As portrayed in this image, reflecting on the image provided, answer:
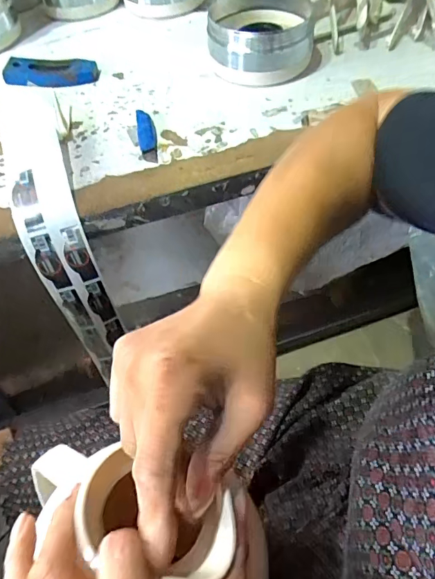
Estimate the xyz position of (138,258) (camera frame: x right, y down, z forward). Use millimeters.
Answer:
(-195, -77, 1088)

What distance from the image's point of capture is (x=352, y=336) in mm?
1010

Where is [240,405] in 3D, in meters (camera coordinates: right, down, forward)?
(0.011, 0.057, 0.217)

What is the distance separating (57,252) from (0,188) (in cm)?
10.7

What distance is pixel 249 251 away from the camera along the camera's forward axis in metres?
0.27

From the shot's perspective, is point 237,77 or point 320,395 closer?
point 320,395

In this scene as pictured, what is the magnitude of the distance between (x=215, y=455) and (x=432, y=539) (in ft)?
0.33

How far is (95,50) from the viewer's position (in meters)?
0.73

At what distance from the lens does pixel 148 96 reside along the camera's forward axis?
0.64m

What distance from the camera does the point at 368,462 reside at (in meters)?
0.26

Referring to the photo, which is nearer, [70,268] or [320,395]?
[320,395]

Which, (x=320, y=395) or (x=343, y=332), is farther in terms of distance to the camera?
(x=343, y=332)

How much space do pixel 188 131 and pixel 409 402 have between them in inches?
17.96

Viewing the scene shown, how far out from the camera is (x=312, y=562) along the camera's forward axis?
1.110ft

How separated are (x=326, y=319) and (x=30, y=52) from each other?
0.78 meters

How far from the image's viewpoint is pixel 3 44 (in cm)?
75.5

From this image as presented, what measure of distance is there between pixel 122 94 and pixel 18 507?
551 mm

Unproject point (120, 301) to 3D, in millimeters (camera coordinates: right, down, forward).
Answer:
(-225, 28, 1022)

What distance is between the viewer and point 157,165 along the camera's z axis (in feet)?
1.80

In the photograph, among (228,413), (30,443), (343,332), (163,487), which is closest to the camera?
(163,487)

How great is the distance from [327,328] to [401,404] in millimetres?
753

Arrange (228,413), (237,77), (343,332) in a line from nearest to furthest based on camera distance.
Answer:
(228,413), (237,77), (343,332)

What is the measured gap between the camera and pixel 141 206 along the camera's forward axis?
531 mm
